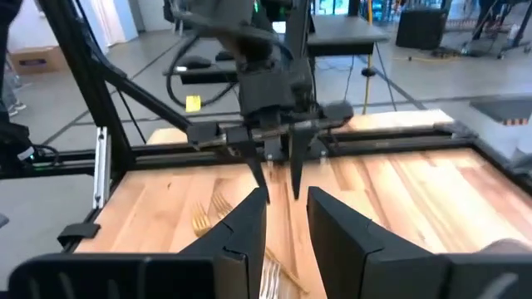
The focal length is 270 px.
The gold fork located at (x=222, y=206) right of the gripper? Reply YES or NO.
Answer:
NO.
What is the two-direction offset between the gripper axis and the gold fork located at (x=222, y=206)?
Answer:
8.4 cm to the left, then 19.8 cm down.
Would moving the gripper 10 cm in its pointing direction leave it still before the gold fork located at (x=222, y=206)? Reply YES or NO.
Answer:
YES.
